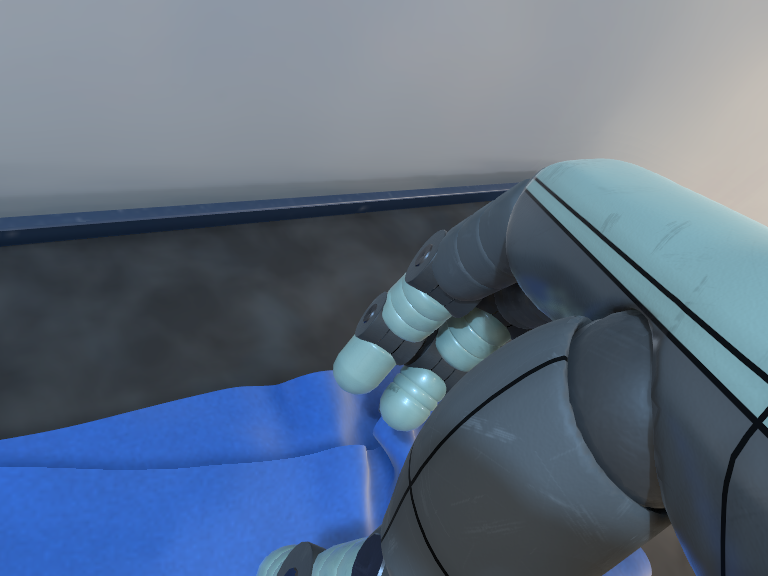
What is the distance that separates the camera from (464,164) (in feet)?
1.83

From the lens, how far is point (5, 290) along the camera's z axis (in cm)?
28.6

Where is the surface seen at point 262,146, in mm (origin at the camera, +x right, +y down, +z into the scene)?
(-76, -89, 408)

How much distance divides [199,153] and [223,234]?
0.06m

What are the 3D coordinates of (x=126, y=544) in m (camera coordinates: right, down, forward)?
(-0.094, 0.094, 0.239)

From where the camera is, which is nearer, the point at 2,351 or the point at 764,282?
the point at 764,282

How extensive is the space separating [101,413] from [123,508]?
0.05m

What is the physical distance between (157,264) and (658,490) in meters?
0.29

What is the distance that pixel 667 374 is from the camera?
0.263ft

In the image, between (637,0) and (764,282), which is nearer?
(764,282)

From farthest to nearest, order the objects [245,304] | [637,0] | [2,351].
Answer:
[637,0], [245,304], [2,351]

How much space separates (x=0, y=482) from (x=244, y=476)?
0.09 metres

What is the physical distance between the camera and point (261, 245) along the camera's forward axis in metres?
0.38

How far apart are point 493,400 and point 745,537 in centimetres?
3.7

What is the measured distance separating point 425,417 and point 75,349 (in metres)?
0.16

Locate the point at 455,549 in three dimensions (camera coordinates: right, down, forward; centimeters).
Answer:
(1.1, 4.0, 9.9)

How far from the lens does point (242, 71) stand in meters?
0.35

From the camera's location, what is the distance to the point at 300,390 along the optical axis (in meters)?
0.31

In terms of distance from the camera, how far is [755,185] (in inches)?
44.68

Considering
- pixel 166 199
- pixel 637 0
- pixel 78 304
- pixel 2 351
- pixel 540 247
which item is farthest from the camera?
pixel 637 0

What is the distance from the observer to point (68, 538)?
23.1 centimetres

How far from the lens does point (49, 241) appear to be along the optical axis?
0.31m

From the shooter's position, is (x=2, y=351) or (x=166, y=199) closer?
(x=2, y=351)
